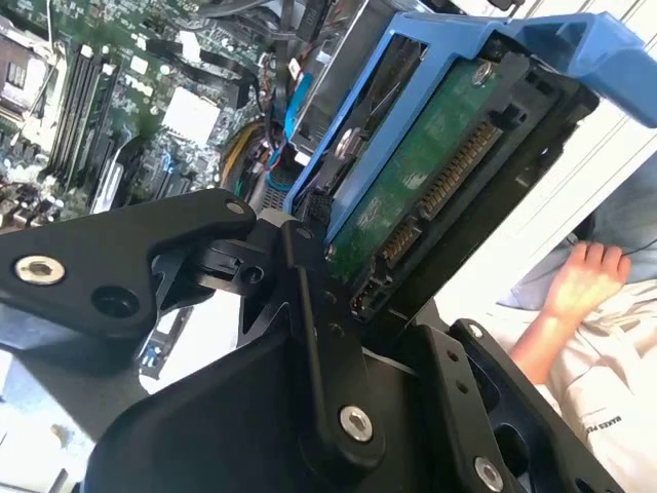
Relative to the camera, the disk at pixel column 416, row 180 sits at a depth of 10.3 cm.
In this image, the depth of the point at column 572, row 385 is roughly 67.3 cm.
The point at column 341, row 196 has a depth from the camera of 14.0 cm.
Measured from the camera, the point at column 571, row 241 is 73.6 cm away.
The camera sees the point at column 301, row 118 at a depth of 28.6 cm.
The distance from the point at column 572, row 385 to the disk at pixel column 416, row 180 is 73.3 cm.
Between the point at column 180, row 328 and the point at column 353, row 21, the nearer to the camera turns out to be the point at column 353, row 21.
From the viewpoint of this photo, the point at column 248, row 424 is 6.3 cm away.
